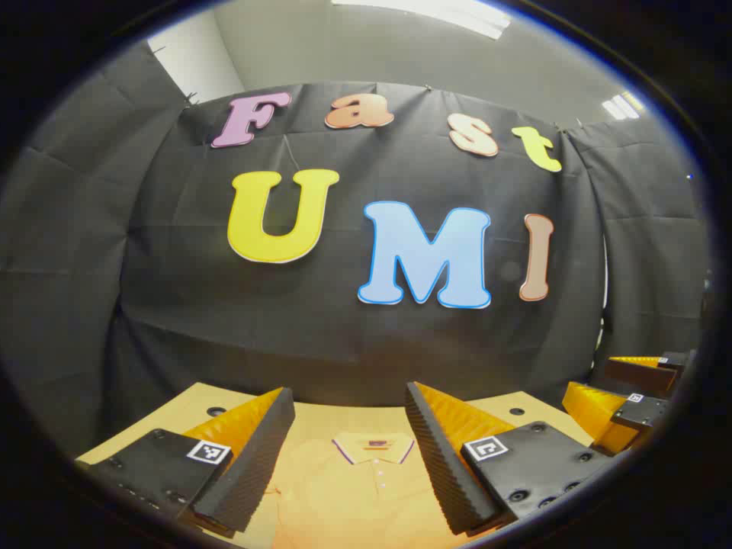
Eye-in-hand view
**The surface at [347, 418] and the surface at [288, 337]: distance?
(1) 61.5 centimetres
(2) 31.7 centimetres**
(2) 31.7 centimetres

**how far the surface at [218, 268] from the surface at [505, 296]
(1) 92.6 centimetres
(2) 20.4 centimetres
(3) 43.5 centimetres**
(1) 92.6 centimetres

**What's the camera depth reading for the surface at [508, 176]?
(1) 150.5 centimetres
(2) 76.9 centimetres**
(2) 76.9 centimetres

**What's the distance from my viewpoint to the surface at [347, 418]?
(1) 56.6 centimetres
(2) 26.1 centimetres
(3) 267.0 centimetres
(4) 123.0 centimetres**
(1) 56.6 centimetres

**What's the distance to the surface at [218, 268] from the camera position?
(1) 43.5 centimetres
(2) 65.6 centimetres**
(2) 65.6 centimetres

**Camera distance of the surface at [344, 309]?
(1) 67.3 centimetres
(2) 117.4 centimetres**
(1) 67.3 centimetres

